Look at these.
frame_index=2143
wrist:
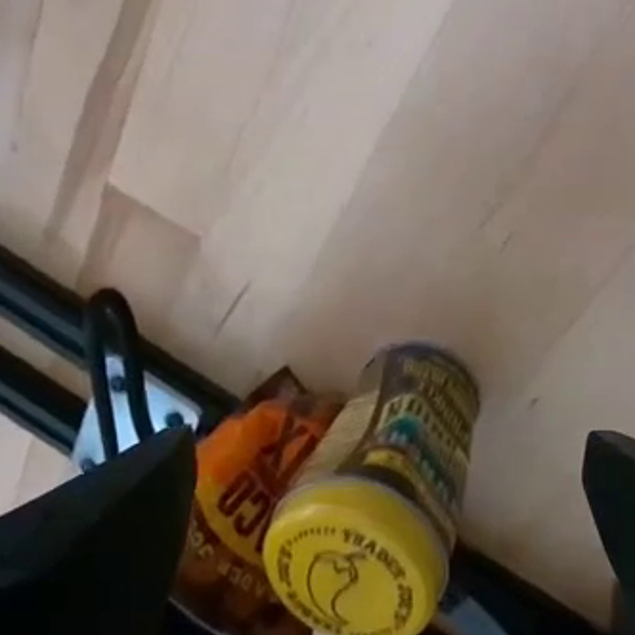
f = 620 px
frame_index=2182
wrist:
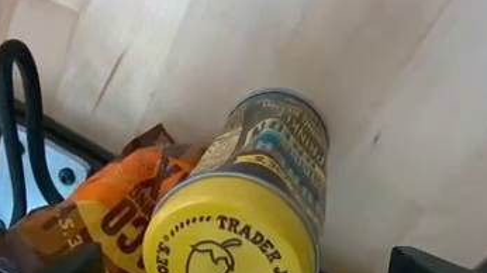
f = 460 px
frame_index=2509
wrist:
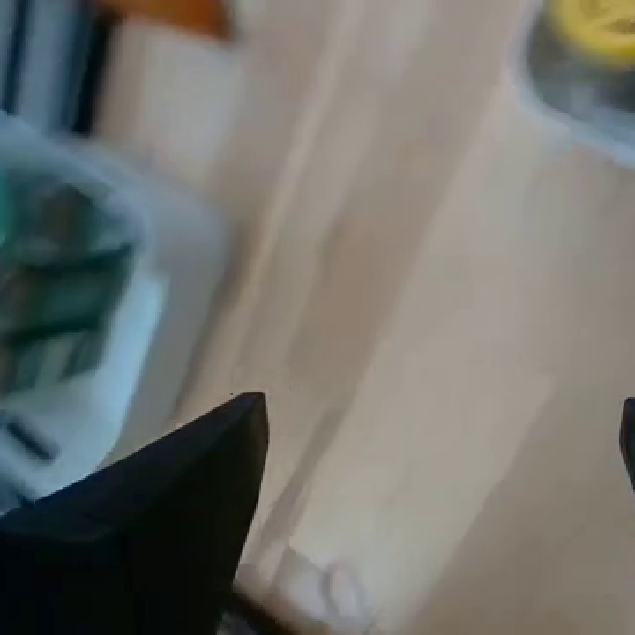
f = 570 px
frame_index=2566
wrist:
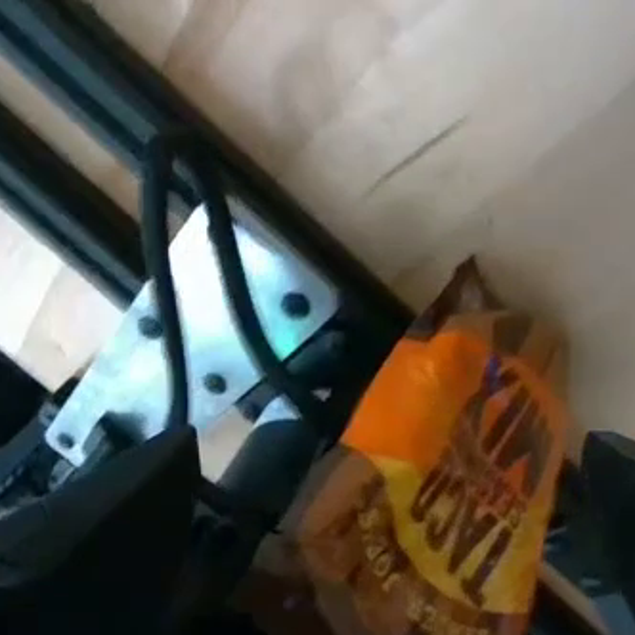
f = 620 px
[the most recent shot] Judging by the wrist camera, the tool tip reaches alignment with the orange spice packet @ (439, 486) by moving down.
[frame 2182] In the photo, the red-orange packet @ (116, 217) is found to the left of the gripper.
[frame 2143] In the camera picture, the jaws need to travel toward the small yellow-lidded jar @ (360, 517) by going down.
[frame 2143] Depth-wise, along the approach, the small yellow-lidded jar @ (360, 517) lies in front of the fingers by 4 cm.
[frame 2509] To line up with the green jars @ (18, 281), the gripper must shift left.
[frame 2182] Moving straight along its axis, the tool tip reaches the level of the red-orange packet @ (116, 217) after 5 cm.
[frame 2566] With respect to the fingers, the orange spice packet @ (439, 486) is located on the right.
